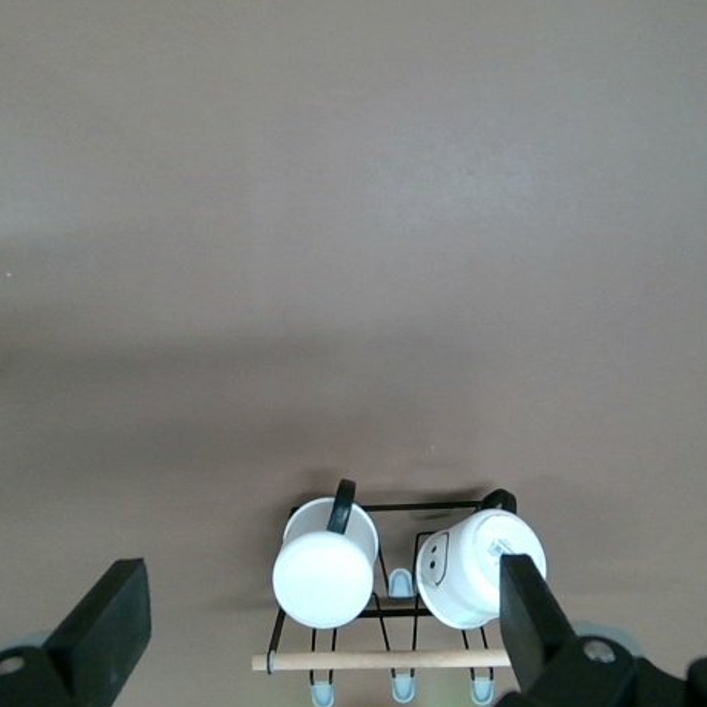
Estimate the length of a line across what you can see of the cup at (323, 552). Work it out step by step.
Physical size ≈ 8.0 cm
Endpoints: (282, 547), (373, 559)
Apparent size = √((373 − 282)² + (559 − 547)²) = 92 px
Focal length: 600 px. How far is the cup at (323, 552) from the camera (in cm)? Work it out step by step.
Distance = focal length × physical size ÷ apparent size = 600 × 8.0 ÷ 92 = 52.2 cm
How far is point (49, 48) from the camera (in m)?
0.570
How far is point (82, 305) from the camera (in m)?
0.613
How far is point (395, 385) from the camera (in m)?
0.623
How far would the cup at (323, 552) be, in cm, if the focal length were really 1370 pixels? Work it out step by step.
Distance = focal length × physical size ÷ apparent size = 1370 × 8.0 ÷ 92 = 119.1 cm
